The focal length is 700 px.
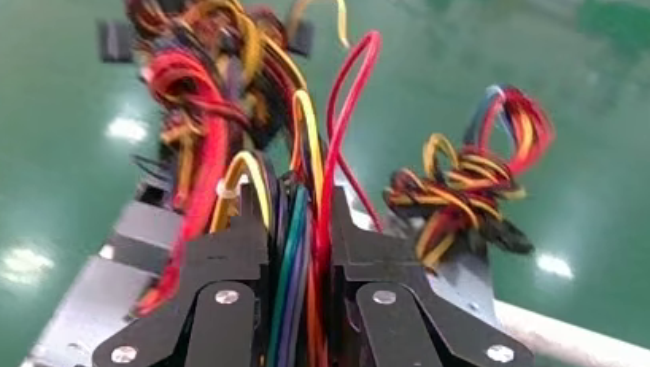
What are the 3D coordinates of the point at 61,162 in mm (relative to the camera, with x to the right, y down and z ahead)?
(-720, -56, 1820)

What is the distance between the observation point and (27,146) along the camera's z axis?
6.024 ft

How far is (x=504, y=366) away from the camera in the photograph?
0.10 metres

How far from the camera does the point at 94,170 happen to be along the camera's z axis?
1835 mm

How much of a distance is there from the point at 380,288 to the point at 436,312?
1.0 centimetres

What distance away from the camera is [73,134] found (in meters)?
1.94

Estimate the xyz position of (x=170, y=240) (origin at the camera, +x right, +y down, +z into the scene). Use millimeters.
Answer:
(-75, 28, 330)

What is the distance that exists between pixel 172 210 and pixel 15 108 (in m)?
1.82

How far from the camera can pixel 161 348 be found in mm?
99

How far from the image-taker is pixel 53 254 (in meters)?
1.55

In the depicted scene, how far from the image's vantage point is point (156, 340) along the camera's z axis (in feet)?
0.33

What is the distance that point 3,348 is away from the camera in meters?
1.31

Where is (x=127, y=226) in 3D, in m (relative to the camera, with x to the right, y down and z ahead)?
(-0.097, 0.021, 0.330)

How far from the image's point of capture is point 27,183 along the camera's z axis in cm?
172.2
